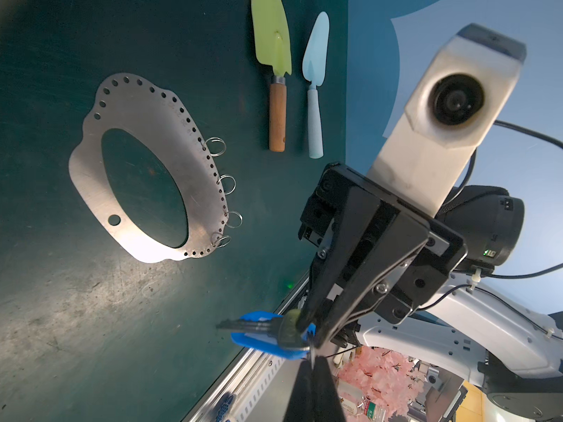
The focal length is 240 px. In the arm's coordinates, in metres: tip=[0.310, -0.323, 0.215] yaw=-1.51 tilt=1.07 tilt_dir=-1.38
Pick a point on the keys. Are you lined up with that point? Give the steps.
Keys: at (261, 343)
Going straight down, the gripper lands at: (83, 258)
Offset right in the picture ≈ 0.027 m
Offset up in the picture ≈ -0.033 m
Picture right, in the arm's axes = (cos(yaw), sin(yaw)) = (cos(-1.51), sin(-1.51)) = (0.061, -0.998)
Picture up, in the arm's axes = (-sin(yaw), cos(yaw)) = (0.998, 0.061)
Move = offset right × picture right + offset up × picture up = 0.027 × (0.061, -0.998) + (-0.033) × (0.998, 0.061) = (-0.031, -0.029) m
Target = tip + move = (0.310, -0.323) + (-0.031, -0.029) = (0.279, -0.352) m
Length of the move = √((-0.031)² + (-0.029)²) = 0.042 m
Lined up (within 0.02 m)? 0.042 ≥ 0.02, so no
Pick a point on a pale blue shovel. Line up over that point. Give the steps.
Pale blue shovel: at (316, 55)
Going straight down, the gripper lands at: (83, 258)
Offset right in the picture ≈ 0.337 m
Offset up in the picture ≈ 0.200 m
Picture right, in the arm's axes = (cos(yaw), sin(yaw)) = (cos(-1.51), sin(-1.51)) = (0.061, -0.998)
Picture up, in the arm's axes = (-sin(yaw), cos(yaw)) = (0.998, 0.061)
Move = offset right × picture right + offset up × picture up = 0.337 × (0.061, -0.998) + 0.200 × (0.998, 0.061) = (0.220, -0.324) m
Target = tip + move = (0.310, -0.323) + (0.220, -0.324) = (0.530, -0.647) m
Length of the move = √(0.220² + (-0.324)²) = 0.392 m
Already lined up (within 0.02 m)? 0.392 ≥ 0.02, so no
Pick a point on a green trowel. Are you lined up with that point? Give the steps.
Green trowel: at (274, 44)
Going straight down, the gripper lands at: (83, 258)
Offset right in the picture ≈ 0.231 m
Offset up in the picture ≈ 0.186 m
Picture right, in the arm's axes = (cos(yaw), sin(yaw)) = (cos(-1.51), sin(-1.51)) = (0.061, -0.998)
Picture up, in the arm's axes = (-sin(yaw), cos(yaw)) = (0.998, 0.061)
Move = offset right × picture right + offset up × picture up = 0.231 × (0.061, -0.998) + 0.186 × (0.998, 0.061) = (0.200, -0.219) m
Target = tip + move = (0.310, -0.323) + (0.200, -0.219) = (0.510, -0.542) m
Length of the move = √(0.200² + (-0.219)²) = 0.297 m
Lined up (within 0.02 m)? 0.297 ≥ 0.02, so no
